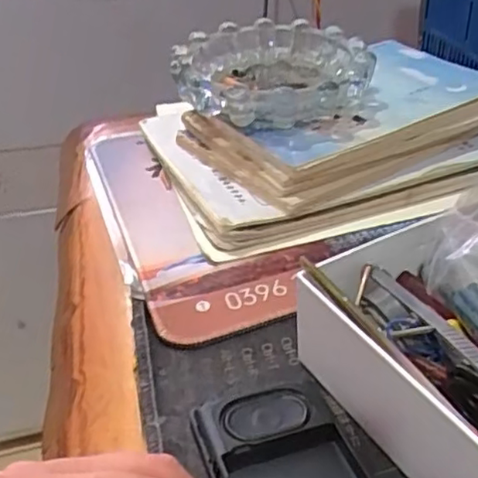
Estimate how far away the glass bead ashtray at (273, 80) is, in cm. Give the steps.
Edge pixels: (170, 68), (373, 75)
Real size ≈ 14.1 cm
Size in the image = √((373 - 170)² + (75 - 68)²) = 203 px
Focal length ≈ 620 px
Distance = focal length · real size / size in the image = 620 · 14.1 / 203 = 43.1 cm
